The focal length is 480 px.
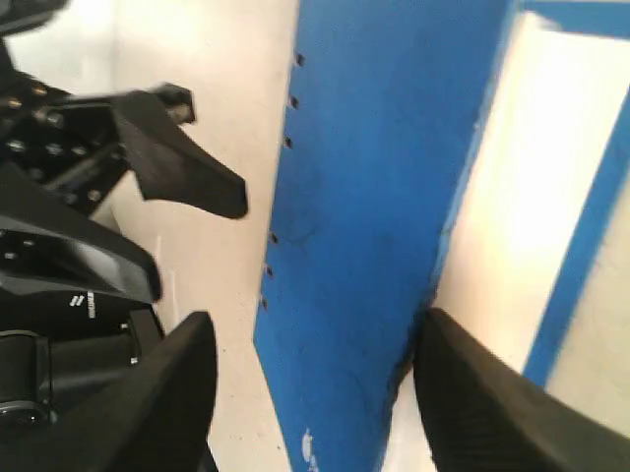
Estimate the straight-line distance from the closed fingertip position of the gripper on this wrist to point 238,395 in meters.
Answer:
0.276

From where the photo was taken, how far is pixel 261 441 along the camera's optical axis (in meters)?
0.332

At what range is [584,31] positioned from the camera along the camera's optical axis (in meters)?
0.132

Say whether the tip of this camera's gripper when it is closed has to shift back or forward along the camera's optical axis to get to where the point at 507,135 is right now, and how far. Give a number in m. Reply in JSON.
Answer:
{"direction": "forward", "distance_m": 0.034}

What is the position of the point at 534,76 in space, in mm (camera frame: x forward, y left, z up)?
(145, -65, 41)

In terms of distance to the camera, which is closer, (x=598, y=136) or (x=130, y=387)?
(x=130, y=387)

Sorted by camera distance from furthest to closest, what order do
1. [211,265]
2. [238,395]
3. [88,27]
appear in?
[88,27] > [211,265] > [238,395]

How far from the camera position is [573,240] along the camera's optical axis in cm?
13.6

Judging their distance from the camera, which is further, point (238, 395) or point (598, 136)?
point (238, 395)

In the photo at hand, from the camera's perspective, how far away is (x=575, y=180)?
0.443 feet

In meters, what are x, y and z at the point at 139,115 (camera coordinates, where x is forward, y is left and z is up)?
(0.220, 0.078, 0.045)

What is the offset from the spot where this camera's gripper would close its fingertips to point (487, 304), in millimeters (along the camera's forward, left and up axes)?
(42, -56, 4)

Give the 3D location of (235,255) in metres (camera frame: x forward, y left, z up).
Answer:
(0.372, 0.060, -0.030)

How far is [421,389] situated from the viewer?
4.04 inches

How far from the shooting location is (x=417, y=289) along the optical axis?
0.114 metres

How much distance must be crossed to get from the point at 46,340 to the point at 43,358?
0.115ft

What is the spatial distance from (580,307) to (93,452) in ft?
0.410

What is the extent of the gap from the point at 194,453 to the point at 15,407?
0.502 metres

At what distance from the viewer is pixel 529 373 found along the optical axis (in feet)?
0.490

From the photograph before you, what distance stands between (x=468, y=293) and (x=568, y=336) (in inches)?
1.46

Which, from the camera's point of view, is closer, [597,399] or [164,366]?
[164,366]

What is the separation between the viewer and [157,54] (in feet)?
1.936

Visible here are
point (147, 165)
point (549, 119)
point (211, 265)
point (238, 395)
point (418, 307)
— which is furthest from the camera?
point (211, 265)

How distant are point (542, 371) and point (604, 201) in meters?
0.054

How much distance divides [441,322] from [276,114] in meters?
0.222

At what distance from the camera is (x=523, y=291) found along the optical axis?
0.494 ft

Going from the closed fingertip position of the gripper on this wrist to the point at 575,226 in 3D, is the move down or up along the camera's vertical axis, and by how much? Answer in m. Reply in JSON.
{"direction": "up", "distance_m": 0.031}
